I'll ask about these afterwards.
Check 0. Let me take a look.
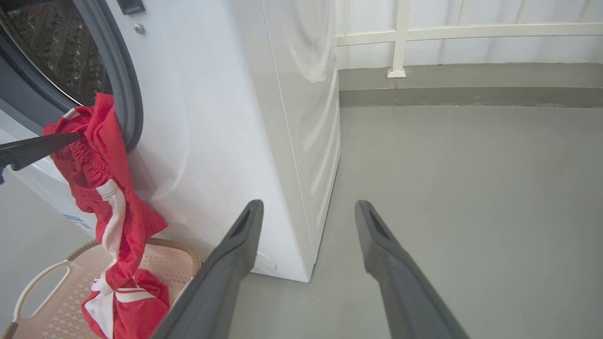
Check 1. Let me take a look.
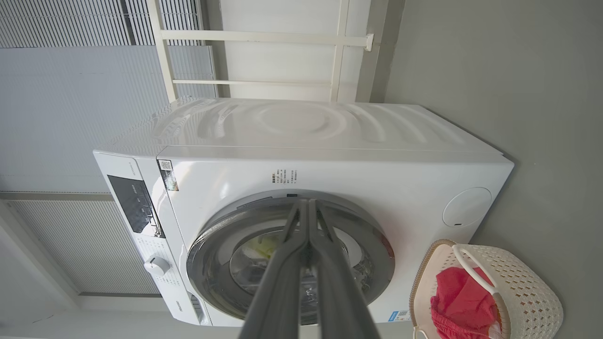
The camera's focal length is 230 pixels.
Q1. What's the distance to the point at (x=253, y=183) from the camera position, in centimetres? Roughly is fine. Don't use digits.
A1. Thirty-eight centimetres

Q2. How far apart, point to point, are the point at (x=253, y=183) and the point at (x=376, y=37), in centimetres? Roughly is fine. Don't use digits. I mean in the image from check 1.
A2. Ninety centimetres

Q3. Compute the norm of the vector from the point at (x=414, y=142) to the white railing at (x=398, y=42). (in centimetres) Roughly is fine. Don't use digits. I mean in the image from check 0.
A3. Thirty-seven centimetres

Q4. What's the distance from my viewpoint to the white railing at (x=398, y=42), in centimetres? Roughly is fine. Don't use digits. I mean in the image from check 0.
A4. Eighty centimetres

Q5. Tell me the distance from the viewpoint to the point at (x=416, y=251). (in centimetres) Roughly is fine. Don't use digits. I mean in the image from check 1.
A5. Forty-seven centimetres

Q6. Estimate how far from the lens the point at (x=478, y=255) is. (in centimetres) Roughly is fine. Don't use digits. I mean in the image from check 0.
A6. Forty-two centimetres

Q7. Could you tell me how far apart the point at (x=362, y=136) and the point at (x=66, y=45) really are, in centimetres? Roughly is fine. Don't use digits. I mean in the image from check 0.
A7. Seventy-six centimetres

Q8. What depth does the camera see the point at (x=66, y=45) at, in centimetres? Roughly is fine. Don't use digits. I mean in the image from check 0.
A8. Forty-four centimetres

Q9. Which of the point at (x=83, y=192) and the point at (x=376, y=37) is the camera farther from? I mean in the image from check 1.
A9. The point at (x=83, y=192)

